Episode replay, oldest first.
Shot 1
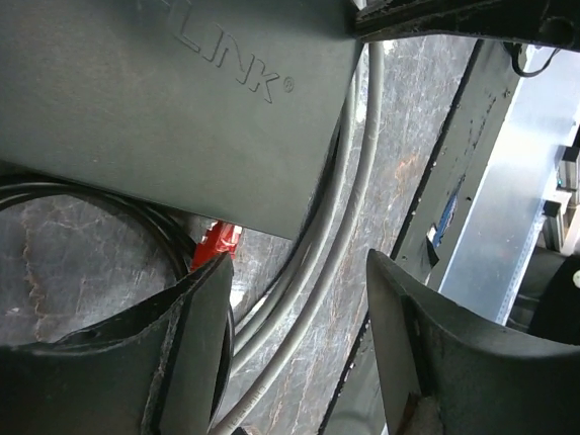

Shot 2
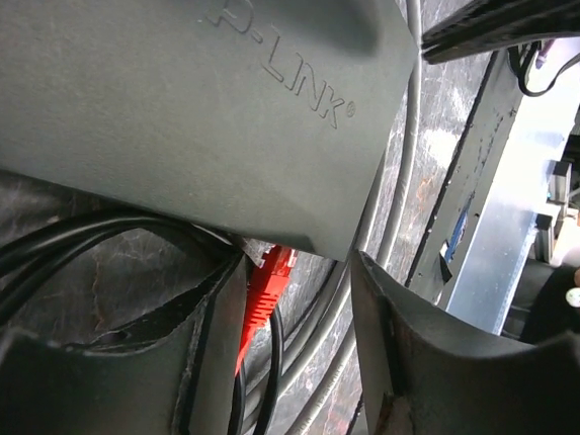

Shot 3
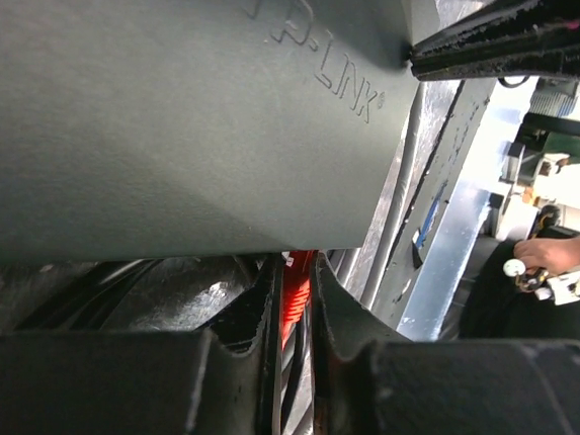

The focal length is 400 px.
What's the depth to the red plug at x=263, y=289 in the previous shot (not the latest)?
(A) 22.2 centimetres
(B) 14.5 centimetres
(B) 14.5 centimetres
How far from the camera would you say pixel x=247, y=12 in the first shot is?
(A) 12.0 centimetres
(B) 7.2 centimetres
(A) 12.0 centimetres
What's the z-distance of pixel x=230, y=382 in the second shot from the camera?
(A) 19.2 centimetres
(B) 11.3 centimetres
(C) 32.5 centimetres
(B) 11.3 centimetres
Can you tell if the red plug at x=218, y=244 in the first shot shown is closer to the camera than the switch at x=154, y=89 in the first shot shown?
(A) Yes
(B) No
(B) No
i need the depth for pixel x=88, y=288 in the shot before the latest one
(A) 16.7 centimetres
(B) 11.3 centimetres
(B) 11.3 centimetres
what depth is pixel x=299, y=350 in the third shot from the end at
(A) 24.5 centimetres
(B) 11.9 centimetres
(A) 24.5 centimetres
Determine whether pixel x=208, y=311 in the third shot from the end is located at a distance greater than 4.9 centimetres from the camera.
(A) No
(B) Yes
(B) Yes
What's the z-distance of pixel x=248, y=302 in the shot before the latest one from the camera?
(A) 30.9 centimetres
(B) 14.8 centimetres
(B) 14.8 centimetres
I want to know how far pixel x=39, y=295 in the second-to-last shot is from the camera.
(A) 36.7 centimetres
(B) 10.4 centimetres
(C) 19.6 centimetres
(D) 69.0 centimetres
(B) 10.4 centimetres
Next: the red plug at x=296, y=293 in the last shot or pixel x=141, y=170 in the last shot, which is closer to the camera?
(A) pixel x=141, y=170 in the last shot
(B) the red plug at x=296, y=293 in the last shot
(A) pixel x=141, y=170 in the last shot
